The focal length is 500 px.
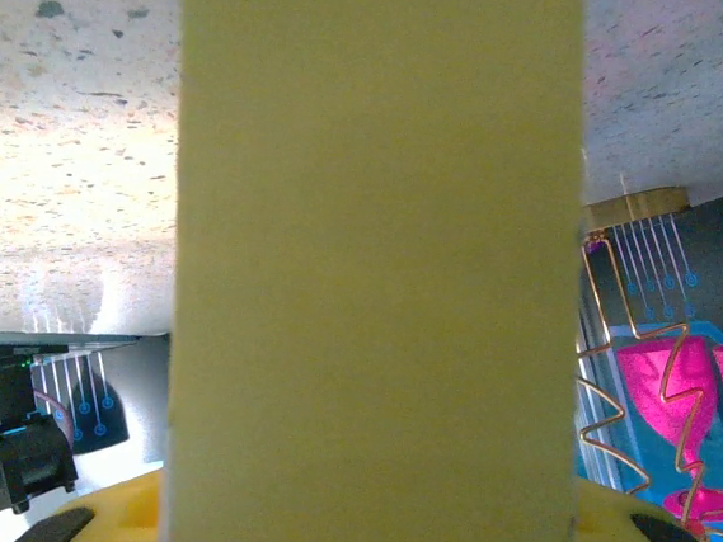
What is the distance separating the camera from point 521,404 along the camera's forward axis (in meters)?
0.048

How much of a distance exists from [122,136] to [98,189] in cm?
3.5

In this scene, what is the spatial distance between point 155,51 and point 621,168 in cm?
26.2

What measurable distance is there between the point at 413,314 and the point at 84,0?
66 millimetres

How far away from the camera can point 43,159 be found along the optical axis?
0.114m

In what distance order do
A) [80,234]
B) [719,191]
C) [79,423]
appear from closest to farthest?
[80,234] < [719,191] < [79,423]

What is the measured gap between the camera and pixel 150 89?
0.316ft

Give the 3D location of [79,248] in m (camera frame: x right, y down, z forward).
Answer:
(-0.112, -0.009, 0.193)

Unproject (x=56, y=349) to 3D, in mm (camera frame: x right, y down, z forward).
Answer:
(-356, 92, 565)

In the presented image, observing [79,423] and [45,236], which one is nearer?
[45,236]

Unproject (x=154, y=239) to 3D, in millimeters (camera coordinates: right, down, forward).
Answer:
(-87, -13, 205)

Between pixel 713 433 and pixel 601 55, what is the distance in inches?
27.15

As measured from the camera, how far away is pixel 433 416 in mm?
48

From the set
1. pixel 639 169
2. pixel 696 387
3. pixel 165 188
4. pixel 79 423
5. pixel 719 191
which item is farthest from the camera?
pixel 79 423

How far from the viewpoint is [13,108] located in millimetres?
92

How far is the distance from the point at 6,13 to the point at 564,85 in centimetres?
7.6

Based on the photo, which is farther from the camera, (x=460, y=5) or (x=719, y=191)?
(x=719, y=191)

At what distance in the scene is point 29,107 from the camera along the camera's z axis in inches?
3.64

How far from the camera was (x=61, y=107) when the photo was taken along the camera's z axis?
0.312 feet

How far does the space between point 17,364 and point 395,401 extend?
56.8 centimetres

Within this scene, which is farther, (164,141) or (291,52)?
(164,141)

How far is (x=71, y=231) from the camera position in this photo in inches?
6.74

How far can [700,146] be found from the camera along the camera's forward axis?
0.865 ft
